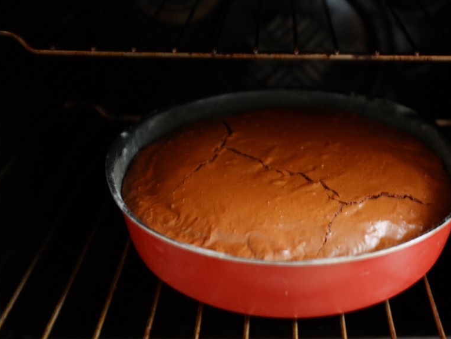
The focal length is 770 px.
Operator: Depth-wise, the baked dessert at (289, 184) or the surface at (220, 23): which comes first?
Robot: the baked dessert at (289, 184)
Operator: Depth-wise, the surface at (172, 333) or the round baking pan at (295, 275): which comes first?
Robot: the round baking pan at (295, 275)
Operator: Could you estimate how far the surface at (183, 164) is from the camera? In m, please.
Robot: about 0.582 m
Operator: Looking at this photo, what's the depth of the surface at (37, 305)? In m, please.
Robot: about 0.602 m
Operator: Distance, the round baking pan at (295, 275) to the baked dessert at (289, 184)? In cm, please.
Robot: about 8.8 cm
